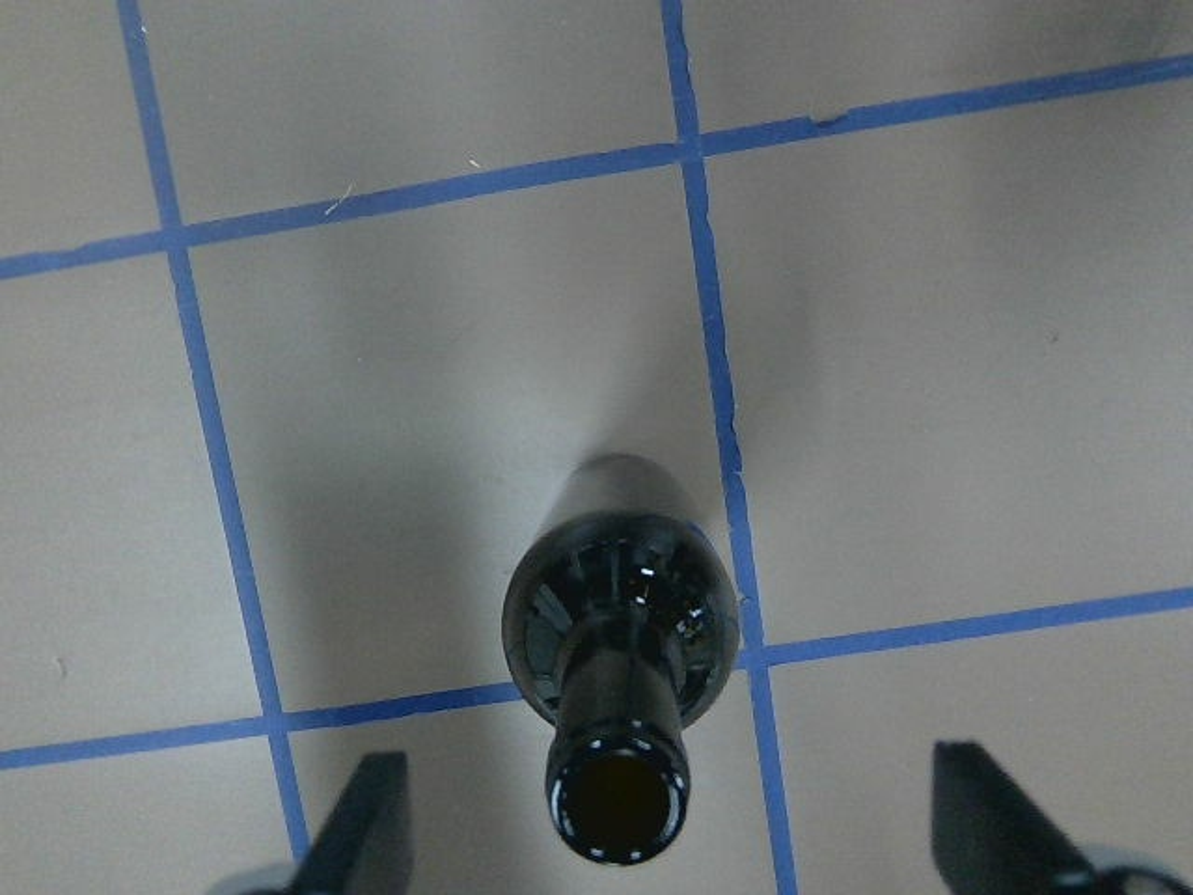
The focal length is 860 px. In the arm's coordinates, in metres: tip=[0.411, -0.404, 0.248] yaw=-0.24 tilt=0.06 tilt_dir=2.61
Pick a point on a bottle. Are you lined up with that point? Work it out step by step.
Bottle: pixel (617, 633)
Going straight down, the gripper lands at: (665, 748)
Error right in the image ≈ -0.011 m
Error up in the image ≈ 0.006 m
Image right, in the arm's axes = (cos(yaw), sin(yaw)) = (cos(-0.24), sin(-0.24)) = (0.971, -0.238)
Image up, in the arm's axes = (-sin(yaw), cos(yaw)) = (0.238, 0.971)
Move = error right * image right + error up * image up = -0.011 * (0.971, -0.238) + 0.006 * (0.238, 0.971) = (-0.009, 0.008) m
Target = tip + move = (0.411, -0.404) + (-0.009, 0.008) = (0.402, -0.396) m
Length of the move = sqrt((-0.009)^2 + 0.008^2) = 0.012 m
Lined up (within 0.02 m)? 0.012 < 0.02, so yes
